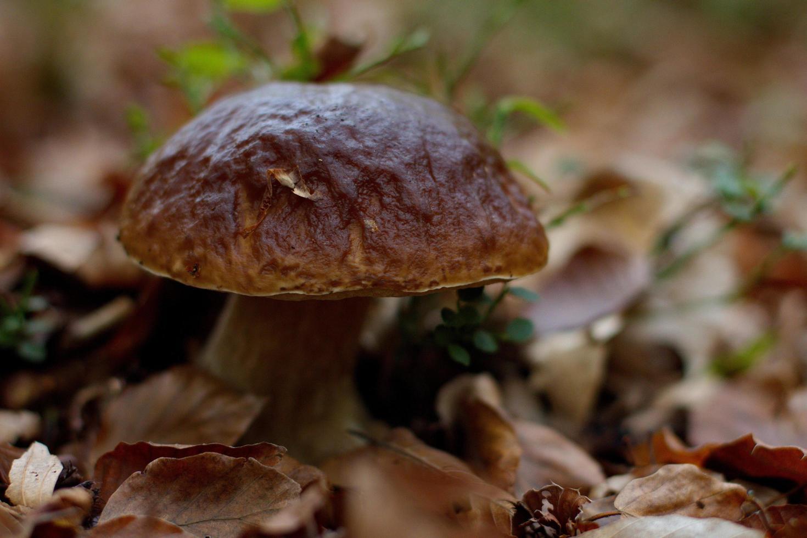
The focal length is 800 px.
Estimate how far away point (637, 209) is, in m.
0.349
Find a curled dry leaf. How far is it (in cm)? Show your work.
Location: (152, 451)
Edge pixels: (96, 469), (285, 449)
Apparent span = √((285 - 96)² + (469 - 449)²) = 190 px
Real span ≈ 4.6 cm
Distance from the camera = focal length × real span / apparent span = 800 × 4.6 / 190 = 19.4 cm
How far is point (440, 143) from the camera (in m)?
0.204
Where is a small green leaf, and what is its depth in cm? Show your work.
Location: (205, 60)
Edge pixels: (160, 56), (246, 63)
Apparent span = √((246 - 160)² + (63 - 56)²) = 86 px
Real span ≈ 2.9 cm
Distance from the camera = focal length × real span / apparent span = 800 × 2.9 / 86 = 27.0 cm
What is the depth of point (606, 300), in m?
0.291
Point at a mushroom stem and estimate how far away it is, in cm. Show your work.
Location: (293, 369)
Edge pixels: (235, 295), (348, 448)
Apparent span = √((348 - 235)² + (448 - 295)²) = 190 px
Real span ≈ 5.5 cm
Distance from the camera = focal length × real span / apparent span = 800 × 5.5 / 190 = 23.2 cm
